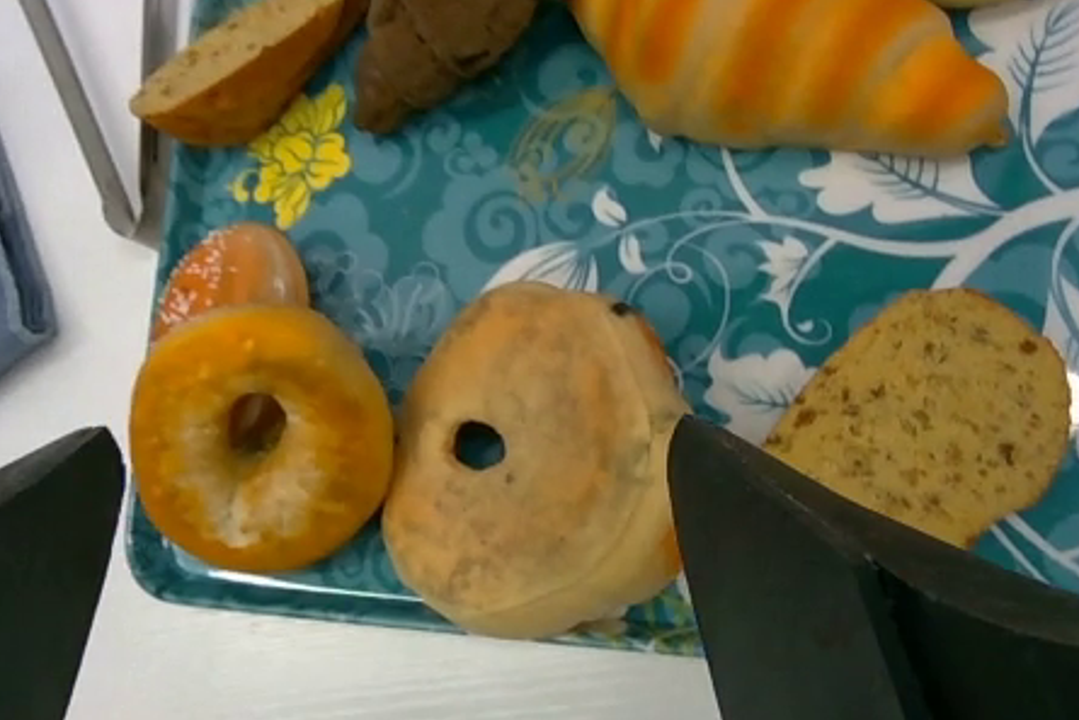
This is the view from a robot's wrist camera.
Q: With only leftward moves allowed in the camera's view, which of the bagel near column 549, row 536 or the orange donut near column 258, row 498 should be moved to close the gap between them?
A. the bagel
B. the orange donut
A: A. the bagel
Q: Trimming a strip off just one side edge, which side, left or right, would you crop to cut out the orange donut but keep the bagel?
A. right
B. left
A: B. left
